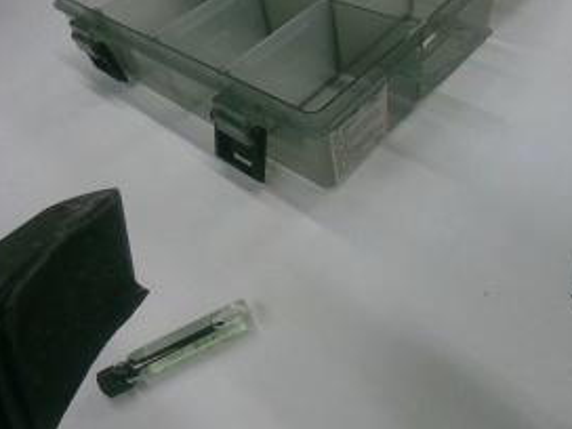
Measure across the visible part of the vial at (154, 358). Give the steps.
Actual size ≈ 5.2 cm
Opposite edges: (99, 387), (249, 311)
Apparent size = √((249 - 99)² + (387 - 311)²) = 168 px
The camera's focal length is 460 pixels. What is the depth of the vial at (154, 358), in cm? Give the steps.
Distance from the camera = focal length × actual size / apparent size = 460 × 5.2 / 168 = 14.2 cm
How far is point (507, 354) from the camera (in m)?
0.14
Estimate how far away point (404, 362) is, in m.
0.14
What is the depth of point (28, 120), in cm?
24.7
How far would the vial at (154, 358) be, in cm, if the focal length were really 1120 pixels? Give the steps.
Distance from the camera = focal length × actual size / apparent size = 1120 × 5.2 / 168 = 34.7 cm
